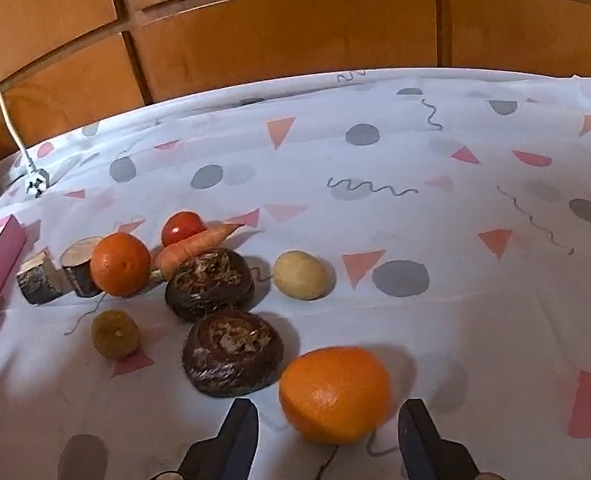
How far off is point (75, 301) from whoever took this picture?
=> Approx. 228 millimeters
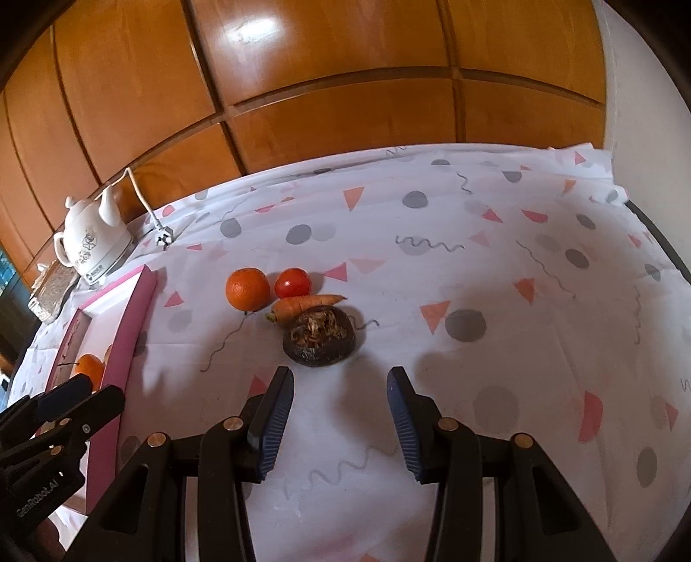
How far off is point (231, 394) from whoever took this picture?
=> Approx. 168 millimeters
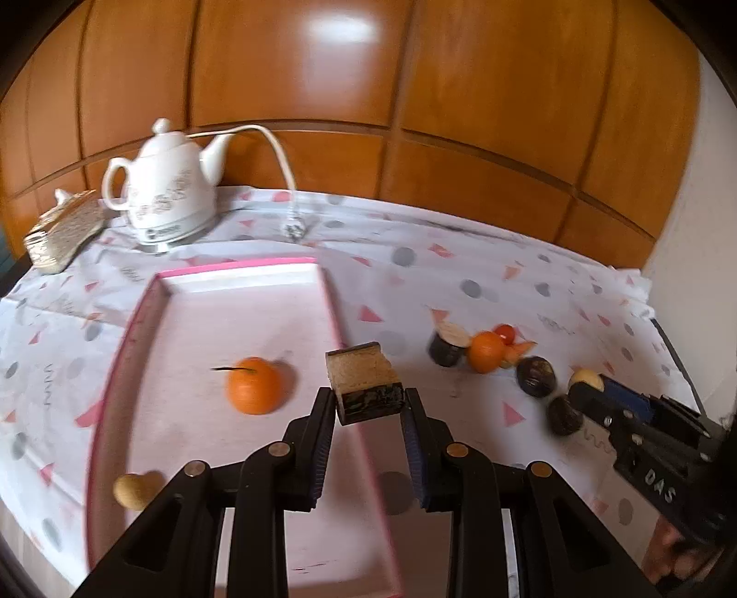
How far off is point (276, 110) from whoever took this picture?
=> Approx. 352 millimeters
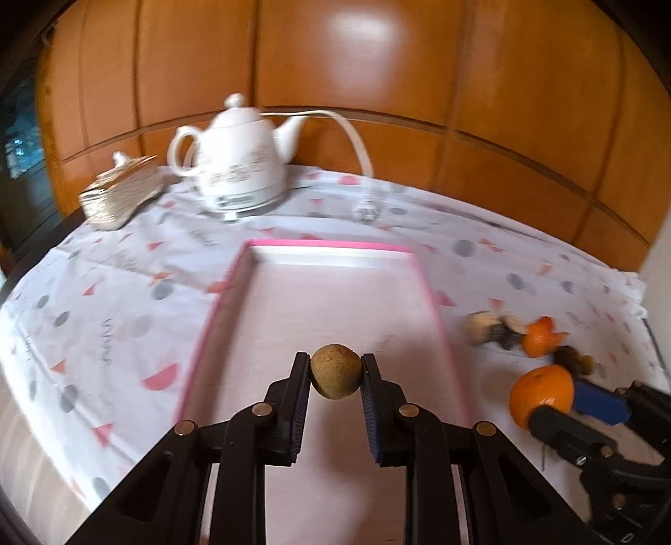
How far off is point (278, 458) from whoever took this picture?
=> Approx. 65 millimeters
